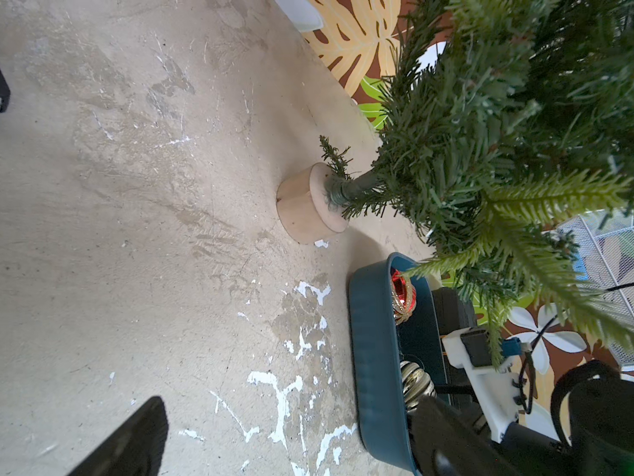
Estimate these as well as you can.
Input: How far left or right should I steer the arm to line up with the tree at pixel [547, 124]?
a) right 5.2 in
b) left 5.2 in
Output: a) right 5.2 in
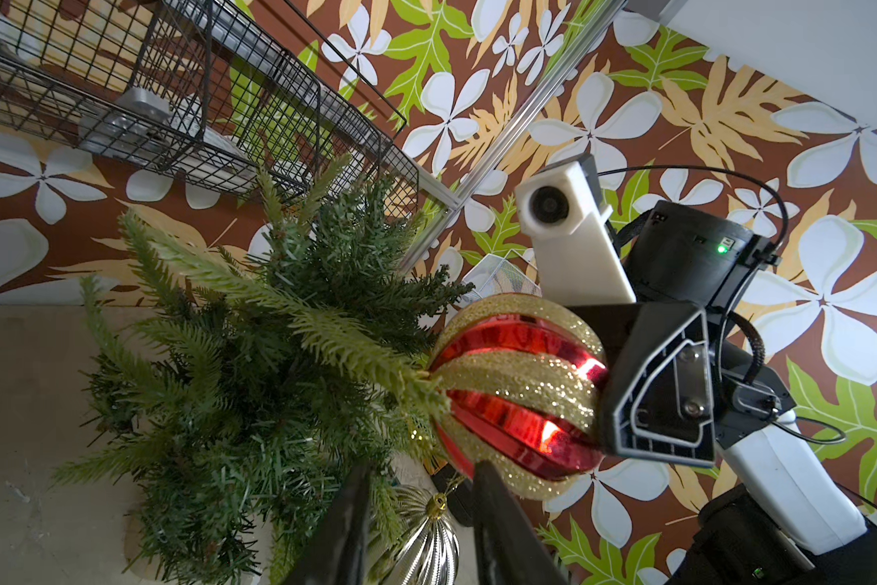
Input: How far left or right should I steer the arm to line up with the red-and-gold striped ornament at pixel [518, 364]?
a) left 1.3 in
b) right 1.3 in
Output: b) right 1.3 in
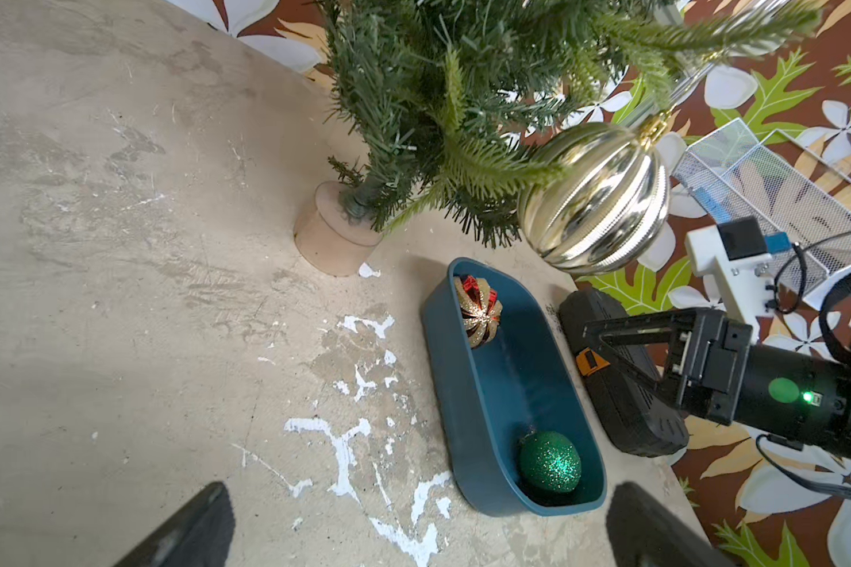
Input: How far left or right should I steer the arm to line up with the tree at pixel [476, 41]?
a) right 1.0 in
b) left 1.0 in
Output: a) right 1.0 in
